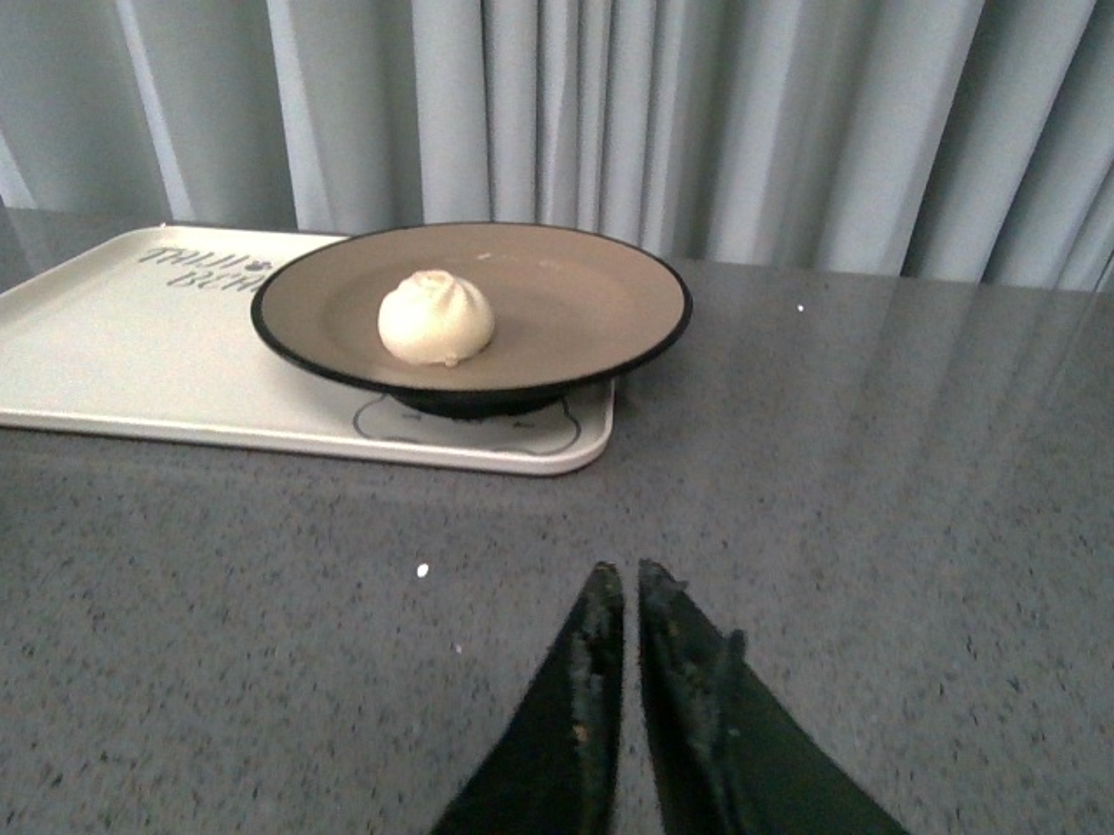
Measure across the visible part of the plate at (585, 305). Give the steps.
Real size ≈ 21.1 cm
Edges: (253, 320), (688, 320)
Size in pixels = 688 − 253 = 435 px
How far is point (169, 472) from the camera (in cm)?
31.1
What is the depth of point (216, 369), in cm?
38.9
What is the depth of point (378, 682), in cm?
22.0
